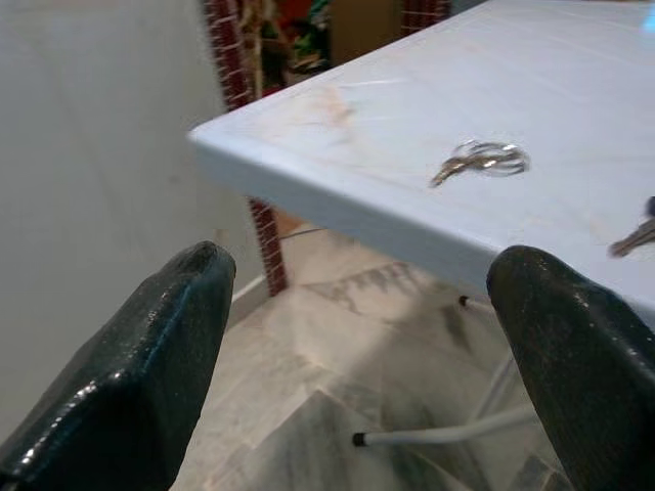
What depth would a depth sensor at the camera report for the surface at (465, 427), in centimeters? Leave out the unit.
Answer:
77.4
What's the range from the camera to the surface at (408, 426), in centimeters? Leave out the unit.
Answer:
91.1
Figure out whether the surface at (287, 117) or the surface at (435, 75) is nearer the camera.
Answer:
surface at (287, 117)
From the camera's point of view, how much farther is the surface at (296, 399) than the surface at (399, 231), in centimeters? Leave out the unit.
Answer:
69.9
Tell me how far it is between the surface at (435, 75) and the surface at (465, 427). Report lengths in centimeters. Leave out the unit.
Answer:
62.8
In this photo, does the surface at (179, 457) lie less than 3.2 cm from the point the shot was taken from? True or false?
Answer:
false
